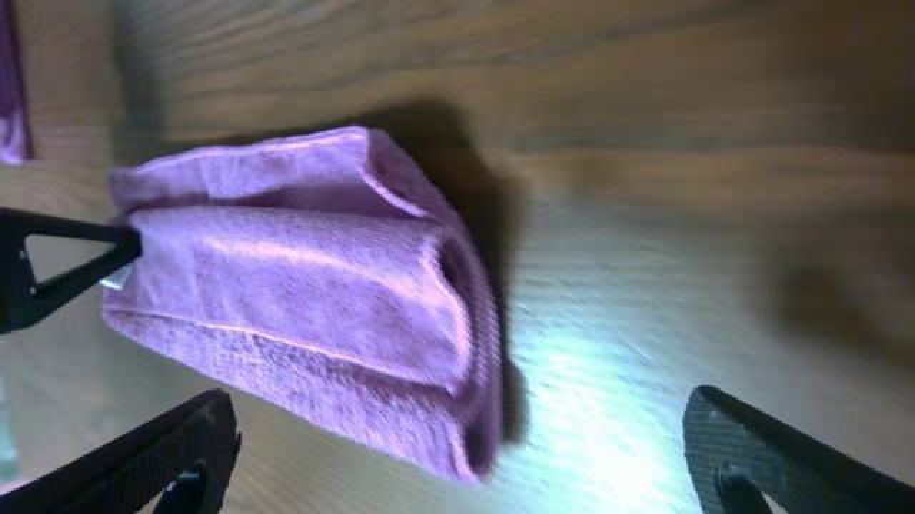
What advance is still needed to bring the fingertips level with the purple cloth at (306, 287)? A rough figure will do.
94 millimeters

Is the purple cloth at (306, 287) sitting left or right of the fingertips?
left

